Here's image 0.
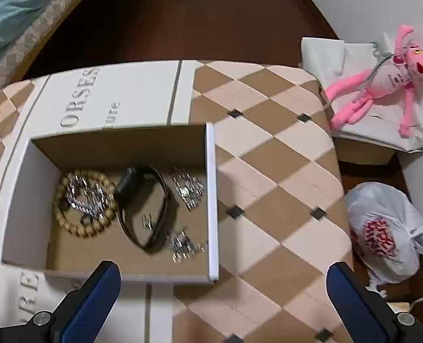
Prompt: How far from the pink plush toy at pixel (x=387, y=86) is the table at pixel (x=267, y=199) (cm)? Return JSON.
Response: {"estimate_cm": 62.6}

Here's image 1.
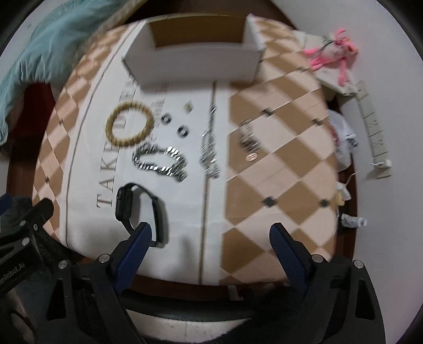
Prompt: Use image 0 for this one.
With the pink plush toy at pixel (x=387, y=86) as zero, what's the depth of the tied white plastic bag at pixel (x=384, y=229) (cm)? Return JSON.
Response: {"estimate_cm": -9.9}

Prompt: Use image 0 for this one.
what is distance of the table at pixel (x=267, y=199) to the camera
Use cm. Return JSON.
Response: {"estimate_cm": 24.8}

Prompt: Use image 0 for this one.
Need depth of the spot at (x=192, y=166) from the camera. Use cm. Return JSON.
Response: {"estimate_cm": 25.7}

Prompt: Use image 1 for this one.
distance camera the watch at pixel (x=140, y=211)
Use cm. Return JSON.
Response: {"estimate_cm": 18.5}

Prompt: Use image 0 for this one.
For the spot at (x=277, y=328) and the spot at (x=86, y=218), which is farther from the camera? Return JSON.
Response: {"estimate": "spot at (x=86, y=218)"}

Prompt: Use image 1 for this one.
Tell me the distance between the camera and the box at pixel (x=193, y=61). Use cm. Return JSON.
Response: {"estimate_cm": 16.8}

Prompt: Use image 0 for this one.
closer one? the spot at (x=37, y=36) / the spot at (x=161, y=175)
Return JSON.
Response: {"estimate": "spot at (x=161, y=175)"}

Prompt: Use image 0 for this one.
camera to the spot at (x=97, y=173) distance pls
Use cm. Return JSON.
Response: {"estimate_cm": 25.2}

